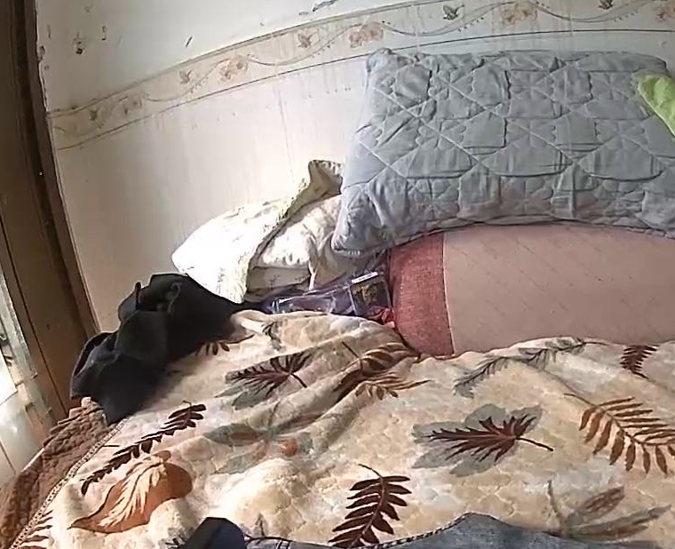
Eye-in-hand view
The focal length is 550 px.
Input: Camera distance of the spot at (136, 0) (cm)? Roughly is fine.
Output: 117
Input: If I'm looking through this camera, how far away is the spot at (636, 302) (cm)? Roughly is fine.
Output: 72
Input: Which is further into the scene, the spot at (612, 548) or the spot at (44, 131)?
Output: spot at (44, 131)
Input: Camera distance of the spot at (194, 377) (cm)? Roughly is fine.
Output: 85
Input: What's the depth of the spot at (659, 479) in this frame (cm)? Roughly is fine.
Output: 42
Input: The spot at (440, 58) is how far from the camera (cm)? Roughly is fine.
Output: 93
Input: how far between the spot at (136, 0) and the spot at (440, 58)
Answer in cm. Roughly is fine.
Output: 79
